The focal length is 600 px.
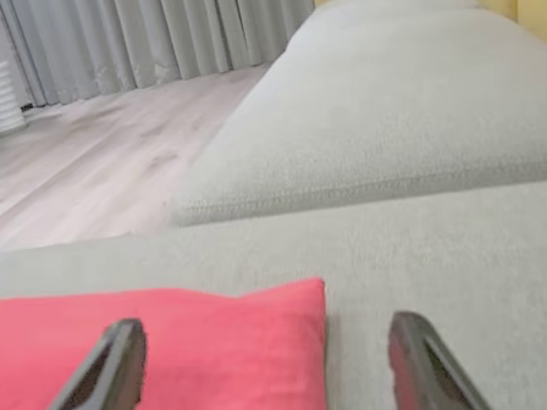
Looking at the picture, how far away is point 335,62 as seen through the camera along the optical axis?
3.696ft

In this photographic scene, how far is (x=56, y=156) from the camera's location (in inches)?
103.41

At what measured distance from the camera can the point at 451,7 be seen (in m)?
1.582

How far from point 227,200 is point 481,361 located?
17.22 inches

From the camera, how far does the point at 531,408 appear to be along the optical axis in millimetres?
222

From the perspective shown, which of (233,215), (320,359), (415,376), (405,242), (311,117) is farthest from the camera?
(311,117)

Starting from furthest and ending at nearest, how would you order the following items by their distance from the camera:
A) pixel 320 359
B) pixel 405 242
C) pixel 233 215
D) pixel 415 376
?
pixel 233 215 > pixel 405 242 > pixel 320 359 > pixel 415 376

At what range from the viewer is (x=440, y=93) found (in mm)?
769

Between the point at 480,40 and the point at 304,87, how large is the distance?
1.029ft

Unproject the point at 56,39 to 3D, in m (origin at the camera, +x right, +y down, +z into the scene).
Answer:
(-1.382, -1.044, 3.969)

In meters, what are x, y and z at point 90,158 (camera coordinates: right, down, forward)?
(-0.735, -0.186, 2.453)

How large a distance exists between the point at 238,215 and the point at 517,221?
0.336 meters

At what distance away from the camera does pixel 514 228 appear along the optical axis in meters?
0.363

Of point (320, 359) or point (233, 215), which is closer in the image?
point (320, 359)

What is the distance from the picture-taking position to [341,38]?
1.386m

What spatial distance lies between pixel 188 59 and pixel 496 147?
3.472 m

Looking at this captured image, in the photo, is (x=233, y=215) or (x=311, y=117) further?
(x=311, y=117)

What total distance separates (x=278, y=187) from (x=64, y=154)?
221.1 cm

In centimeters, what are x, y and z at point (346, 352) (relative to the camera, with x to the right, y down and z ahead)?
(3.4, 6.8, 27.2)

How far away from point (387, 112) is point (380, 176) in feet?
0.437

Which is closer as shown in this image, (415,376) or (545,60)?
(415,376)

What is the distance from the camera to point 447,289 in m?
0.307

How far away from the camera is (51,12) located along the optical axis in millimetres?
3910
